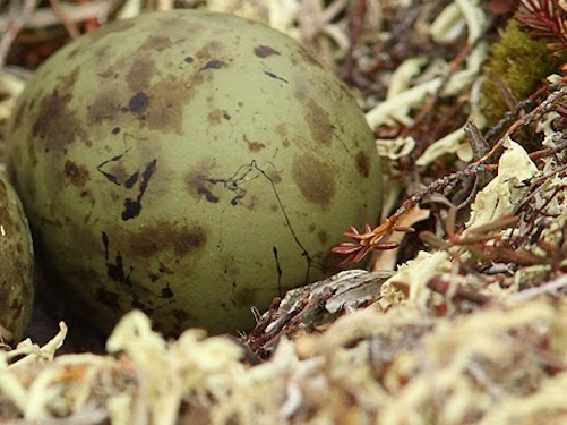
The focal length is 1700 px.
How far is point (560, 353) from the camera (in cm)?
18.0
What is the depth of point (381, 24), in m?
0.279
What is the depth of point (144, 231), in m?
0.231
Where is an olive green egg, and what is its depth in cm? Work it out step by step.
Location: (190, 167)
Opposite edges: (7, 160), (380, 177)
Size in pixels = √((380 − 7)² + (177 − 160)²) = 373 px
Actual size ≈ 5.1 cm
Distance from the camera = focal length × actual size / size in pixels = 1700 × 5.1 / 373 = 23.2 cm
